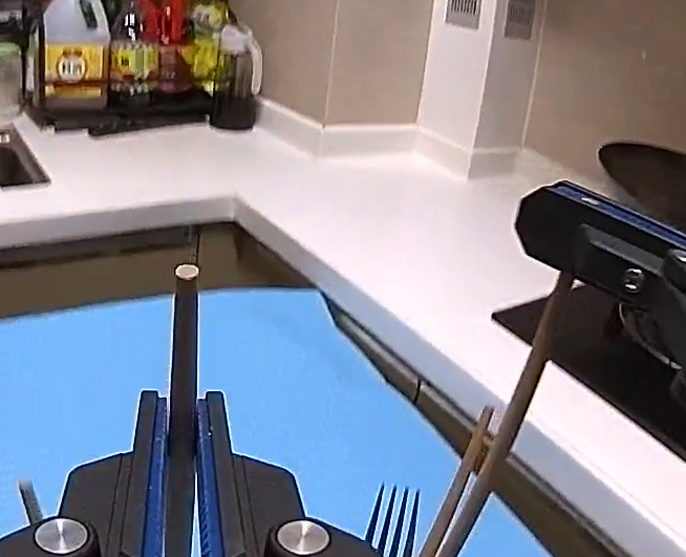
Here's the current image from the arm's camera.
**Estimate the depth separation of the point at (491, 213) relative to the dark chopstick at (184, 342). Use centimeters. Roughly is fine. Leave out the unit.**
84

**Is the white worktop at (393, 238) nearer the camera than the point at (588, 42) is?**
yep

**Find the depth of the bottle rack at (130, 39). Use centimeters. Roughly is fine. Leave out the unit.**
108

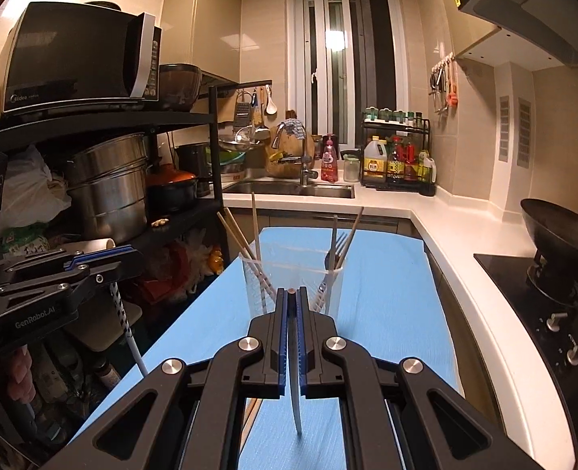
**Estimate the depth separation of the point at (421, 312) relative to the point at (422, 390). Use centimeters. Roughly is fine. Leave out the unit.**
37

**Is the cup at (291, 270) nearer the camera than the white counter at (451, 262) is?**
yep

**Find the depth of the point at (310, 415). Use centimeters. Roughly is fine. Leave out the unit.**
26

